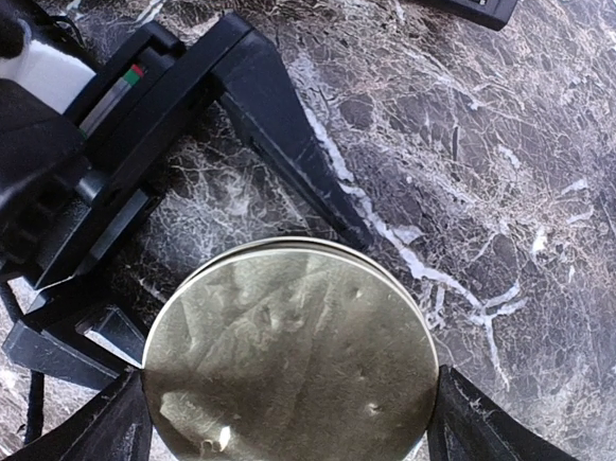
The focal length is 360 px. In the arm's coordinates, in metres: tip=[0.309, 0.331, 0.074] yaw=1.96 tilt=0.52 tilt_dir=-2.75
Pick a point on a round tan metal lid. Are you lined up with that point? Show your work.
Round tan metal lid: pixel (288, 354)
Where the gripper would land: (288, 391)
Gap right in the picture ≈ 0.000 m
Gap up in the picture ≈ 0.015 m
Picture right, in the arm's axes = (cos(yaw), sin(yaw)) = (cos(1.96), sin(1.96)) = (-0.379, 0.925)
Picture up, in the arm's axes = (-sin(yaw), cos(yaw)) = (-0.925, -0.379)
Move = gap right · picture right + gap up · picture up = 0.000 · (-0.379, 0.925) + 0.015 · (-0.925, -0.379) = (-0.014, -0.006) m
Goal = tip + move = (0.309, 0.331) + (-0.014, -0.006) = (0.295, 0.325) m
Distance to move = √((-0.014)² + (-0.006)²) = 0.015 m
Lined up (within 0.02 m)? 0.015 < 0.02, so yes
